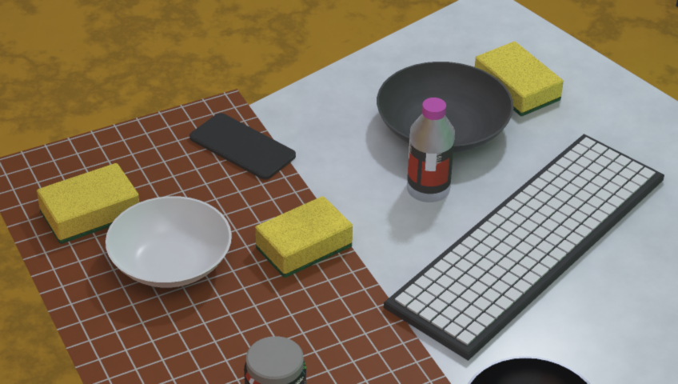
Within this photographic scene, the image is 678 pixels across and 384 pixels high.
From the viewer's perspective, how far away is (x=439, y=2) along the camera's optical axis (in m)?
3.47

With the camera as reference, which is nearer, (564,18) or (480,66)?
(480,66)

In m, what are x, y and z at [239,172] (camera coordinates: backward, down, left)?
(-2.009, -0.026, 0.134)

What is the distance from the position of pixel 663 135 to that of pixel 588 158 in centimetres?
13.6

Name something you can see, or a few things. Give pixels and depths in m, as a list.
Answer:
- keyboard [523,246]: 1.883 m
- sponge [86,202]: 1.901 m

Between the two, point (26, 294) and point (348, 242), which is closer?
point (348, 242)

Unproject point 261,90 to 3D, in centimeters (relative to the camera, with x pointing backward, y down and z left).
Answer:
(-321.4, -22.0, 16.8)

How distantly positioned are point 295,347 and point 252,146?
477 millimetres

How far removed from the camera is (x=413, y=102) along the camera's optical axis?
2.11 m

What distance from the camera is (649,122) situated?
2.10m

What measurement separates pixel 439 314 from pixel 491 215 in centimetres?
19.3

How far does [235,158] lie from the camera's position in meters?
2.02

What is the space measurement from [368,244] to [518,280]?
201 mm

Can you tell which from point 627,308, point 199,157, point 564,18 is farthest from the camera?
point 564,18

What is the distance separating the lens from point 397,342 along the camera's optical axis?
178.1 centimetres

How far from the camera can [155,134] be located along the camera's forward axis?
2066 mm

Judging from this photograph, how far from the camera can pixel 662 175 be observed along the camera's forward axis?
2.00 metres

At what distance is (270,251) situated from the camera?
1.86 metres
